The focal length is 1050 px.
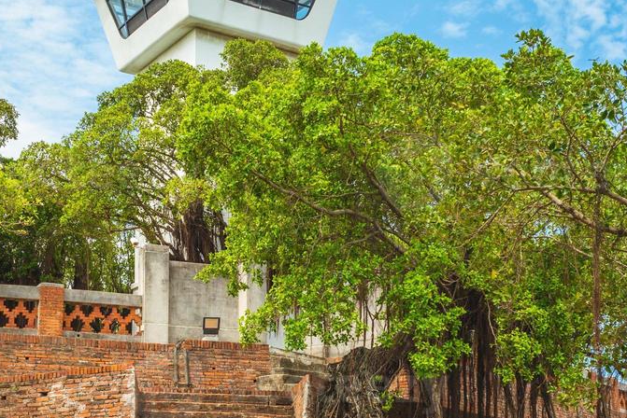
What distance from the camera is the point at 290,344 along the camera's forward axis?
14063 millimetres

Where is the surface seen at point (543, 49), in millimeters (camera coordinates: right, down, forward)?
(2398, -1673, 11235)

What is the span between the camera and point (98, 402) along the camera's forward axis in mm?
13152

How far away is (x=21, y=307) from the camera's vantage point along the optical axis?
17098 mm

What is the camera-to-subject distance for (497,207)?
9.32 meters

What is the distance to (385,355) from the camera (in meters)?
14.7

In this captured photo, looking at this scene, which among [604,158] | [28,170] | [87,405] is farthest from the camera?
[28,170]

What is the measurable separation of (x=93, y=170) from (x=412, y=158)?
30.9ft

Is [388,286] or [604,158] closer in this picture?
[604,158]

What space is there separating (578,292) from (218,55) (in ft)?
57.9

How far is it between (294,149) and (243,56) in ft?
33.6

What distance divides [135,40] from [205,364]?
48.4 feet

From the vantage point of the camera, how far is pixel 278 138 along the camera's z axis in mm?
14291

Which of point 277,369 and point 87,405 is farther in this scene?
point 277,369

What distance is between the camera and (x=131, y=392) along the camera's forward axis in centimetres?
1307

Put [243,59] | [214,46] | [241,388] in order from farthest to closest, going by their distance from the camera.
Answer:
[214,46], [243,59], [241,388]

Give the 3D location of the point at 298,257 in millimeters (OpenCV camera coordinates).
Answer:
(-218, 676, 14793)

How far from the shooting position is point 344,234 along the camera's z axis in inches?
580

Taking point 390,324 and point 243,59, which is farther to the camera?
point 243,59

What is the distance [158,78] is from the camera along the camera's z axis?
77.0 feet

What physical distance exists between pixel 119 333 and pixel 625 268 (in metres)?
10.3

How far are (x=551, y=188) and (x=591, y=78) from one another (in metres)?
1.86

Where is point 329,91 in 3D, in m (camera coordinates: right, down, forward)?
(0.20, -1.57, 14.10)
